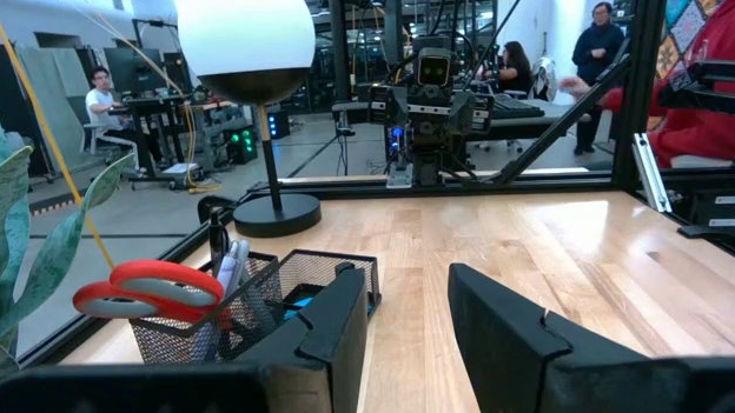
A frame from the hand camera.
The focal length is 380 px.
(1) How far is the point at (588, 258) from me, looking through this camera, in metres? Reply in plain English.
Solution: In camera coordinates, the point at (588, 258) has a depth of 0.481 m.
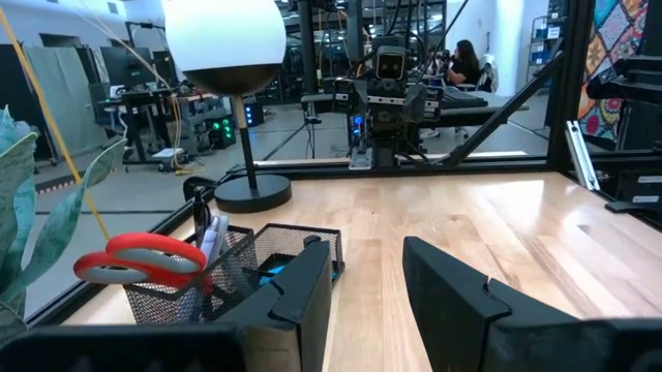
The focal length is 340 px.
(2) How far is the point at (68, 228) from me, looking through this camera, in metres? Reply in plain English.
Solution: In camera coordinates, the point at (68, 228) has a depth of 0.192 m.
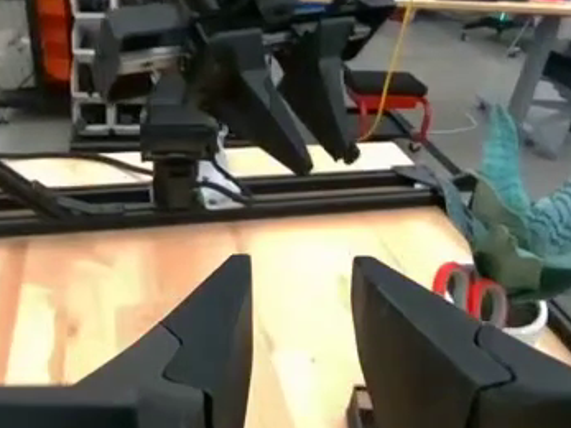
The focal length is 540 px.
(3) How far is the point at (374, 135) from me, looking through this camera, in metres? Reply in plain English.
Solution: In camera coordinates, the point at (374, 135) has a depth of 2.564 m.
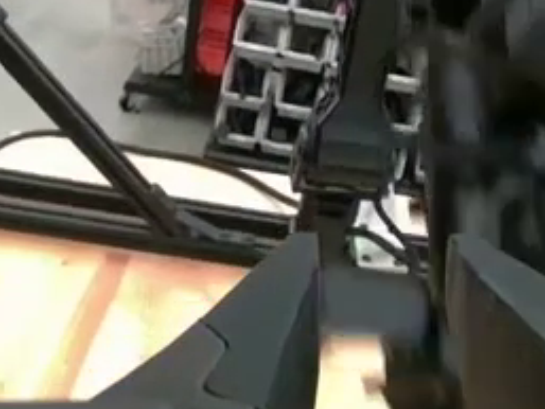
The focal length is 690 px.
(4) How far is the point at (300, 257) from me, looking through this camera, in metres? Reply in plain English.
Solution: In camera coordinates, the point at (300, 257) has a depth of 0.093 m.
